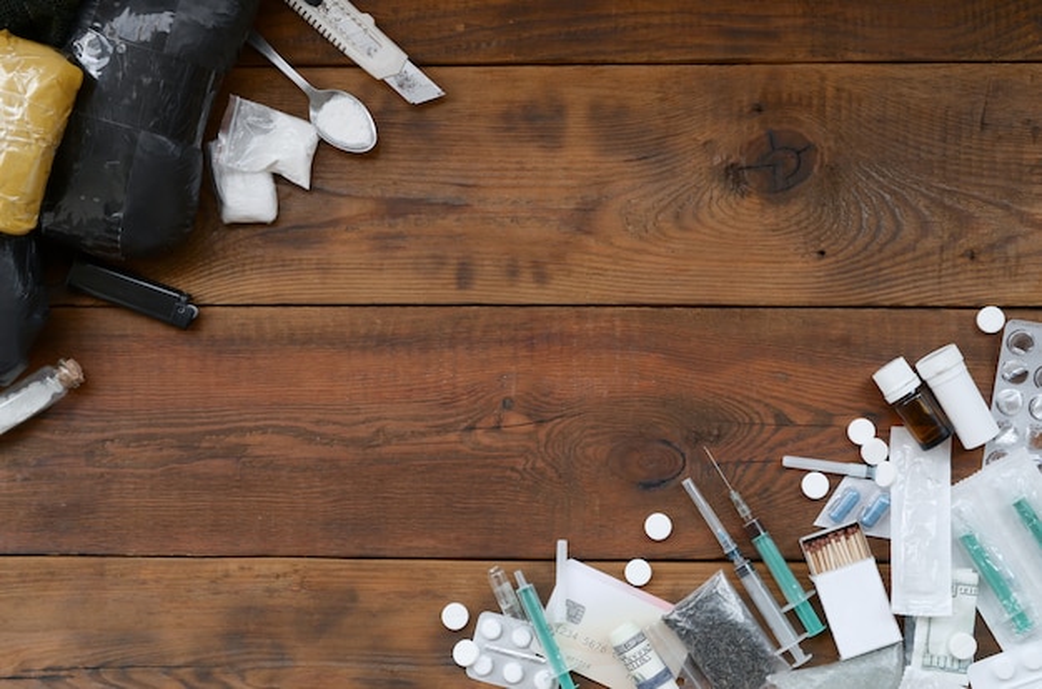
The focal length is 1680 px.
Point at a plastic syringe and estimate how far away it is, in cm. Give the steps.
Position in the image: (751, 581)
Opposite edges: (684, 480), (803, 663)
Apparent span = sqrt((803 - 684)**2 + (663 - 480)**2) = 218 px
Real span ~ 11.9 cm
Distance = focal length * real span / apparent span = 1680 * 11.9 / 218 = 91.7 cm
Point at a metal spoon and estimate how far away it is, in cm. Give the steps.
Position in the image: (328, 107)
Opposite edges: (250, 35), (372, 147)
Apparent span = sqrt((372 - 250)**2 + (147 - 35)**2) = 166 px
Real span ~ 9.1 cm
Distance = focal length * real span / apparent span = 1680 * 9.1 / 166 = 92.1 cm
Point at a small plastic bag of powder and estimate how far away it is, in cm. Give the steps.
Position in the image: (267, 142)
Opposite edges: (222, 120), (310, 162)
Apparent span = sqrt((310 - 222)**2 + (162 - 120)**2) = 98 px
Real span ~ 5.4 cm
Distance = focal length * real span / apparent span = 1680 * 5.4 / 98 = 92.6 cm
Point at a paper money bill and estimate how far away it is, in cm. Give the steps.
Position in the image: (947, 629)
Opposite edges: (931, 671), (971, 570)
Apparent span = sqrt((971 - 931)**2 + (671 - 570)**2) = 109 px
Real span ~ 5.9 cm
Distance = focal length * real span / apparent span = 1680 * 5.9 / 109 = 90.9 cm
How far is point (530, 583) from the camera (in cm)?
92.3
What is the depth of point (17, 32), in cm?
88.0
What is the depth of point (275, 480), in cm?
93.4
